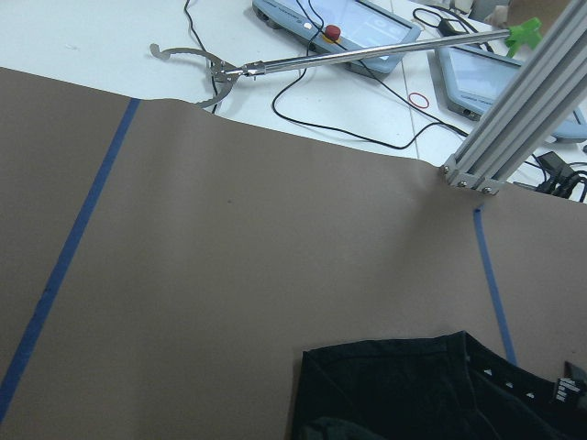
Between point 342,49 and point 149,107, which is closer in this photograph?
point 149,107

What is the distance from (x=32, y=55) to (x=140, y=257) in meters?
0.446

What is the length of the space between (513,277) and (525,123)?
0.521 feet

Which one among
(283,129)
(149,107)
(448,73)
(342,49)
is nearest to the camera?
(149,107)

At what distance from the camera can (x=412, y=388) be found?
0.351 meters

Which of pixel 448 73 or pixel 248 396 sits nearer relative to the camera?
pixel 248 396

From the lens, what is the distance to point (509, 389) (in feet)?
1.217

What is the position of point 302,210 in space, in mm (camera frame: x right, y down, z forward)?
(8, -12, 435)

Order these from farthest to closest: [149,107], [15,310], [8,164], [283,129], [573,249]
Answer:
[283,129], [573,249], [149,107], [8,164], [15,310]

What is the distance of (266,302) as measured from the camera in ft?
1.201

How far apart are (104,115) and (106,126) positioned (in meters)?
0.017

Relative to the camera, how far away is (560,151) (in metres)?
0.805

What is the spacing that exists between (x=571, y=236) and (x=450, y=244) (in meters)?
0.175

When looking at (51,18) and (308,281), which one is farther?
(51,18)

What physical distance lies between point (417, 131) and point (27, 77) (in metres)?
0.576

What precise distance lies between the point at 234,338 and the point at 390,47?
0.629m

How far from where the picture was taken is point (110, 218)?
375 millimetres

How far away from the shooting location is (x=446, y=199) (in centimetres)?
49.2

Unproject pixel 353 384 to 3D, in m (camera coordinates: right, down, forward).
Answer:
(0.047, 0.129, 0.339)

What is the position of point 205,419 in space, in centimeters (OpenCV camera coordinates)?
(-6.2, 13.9, 30.1)

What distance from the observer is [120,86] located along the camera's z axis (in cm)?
62.2

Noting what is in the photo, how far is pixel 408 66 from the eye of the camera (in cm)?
85.8

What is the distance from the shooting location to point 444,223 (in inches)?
18.58
